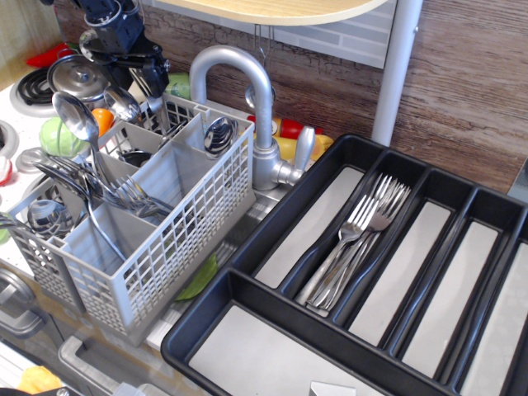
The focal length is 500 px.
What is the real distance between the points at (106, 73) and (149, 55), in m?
0.07
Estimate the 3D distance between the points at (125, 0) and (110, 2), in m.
0.03
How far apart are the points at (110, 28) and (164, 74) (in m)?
0.09
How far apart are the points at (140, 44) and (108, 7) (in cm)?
5.6
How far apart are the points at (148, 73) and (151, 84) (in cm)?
1.8
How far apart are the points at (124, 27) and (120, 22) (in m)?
0.008
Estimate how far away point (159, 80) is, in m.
0.59
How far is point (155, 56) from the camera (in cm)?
55.6
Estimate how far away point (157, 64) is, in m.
0.56
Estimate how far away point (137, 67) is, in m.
0.57
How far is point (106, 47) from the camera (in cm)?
55.0
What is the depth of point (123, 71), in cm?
60.6
